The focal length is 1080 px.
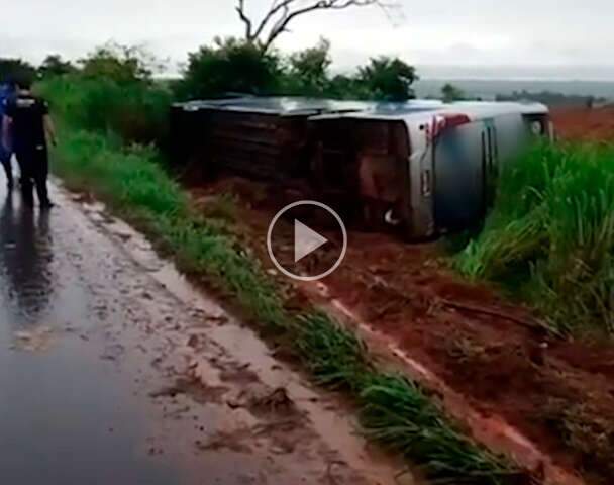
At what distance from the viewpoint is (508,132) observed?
1227 centimetres

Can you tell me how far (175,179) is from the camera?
17828 millimetres

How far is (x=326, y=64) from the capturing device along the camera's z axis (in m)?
26.5

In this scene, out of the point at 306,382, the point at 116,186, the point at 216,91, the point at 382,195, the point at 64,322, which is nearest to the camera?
the point at 306,382

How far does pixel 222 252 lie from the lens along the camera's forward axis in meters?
9.97

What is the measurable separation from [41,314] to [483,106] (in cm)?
668

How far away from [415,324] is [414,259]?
3076mm

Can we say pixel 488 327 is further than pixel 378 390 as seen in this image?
Yes

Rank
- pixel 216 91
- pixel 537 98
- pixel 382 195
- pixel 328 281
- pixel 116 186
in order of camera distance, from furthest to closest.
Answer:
pixel 216 91
pixel 537 98
pixel 116 186
pixel 382 195
pixel 328 281

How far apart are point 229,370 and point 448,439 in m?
1.94

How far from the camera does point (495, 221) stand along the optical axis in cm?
1023

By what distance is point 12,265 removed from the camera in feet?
32.3

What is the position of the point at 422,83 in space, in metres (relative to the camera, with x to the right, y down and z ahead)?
(2.83, -3.90, 26.52)

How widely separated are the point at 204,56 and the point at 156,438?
18.8 m

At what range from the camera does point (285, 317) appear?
25.3 feet

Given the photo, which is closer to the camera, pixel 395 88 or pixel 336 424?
pixel 336 424

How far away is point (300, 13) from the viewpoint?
109ft

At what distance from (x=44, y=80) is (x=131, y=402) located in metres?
27.8

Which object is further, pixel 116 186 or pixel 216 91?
pixel 216 91

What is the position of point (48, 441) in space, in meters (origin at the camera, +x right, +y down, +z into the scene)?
(-1.27, 0.98, 5.35)

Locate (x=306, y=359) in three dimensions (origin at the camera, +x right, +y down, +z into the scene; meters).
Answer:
(0.00, 0.73, 6.80)

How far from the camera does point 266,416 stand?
5824 mm

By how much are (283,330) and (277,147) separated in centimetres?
680
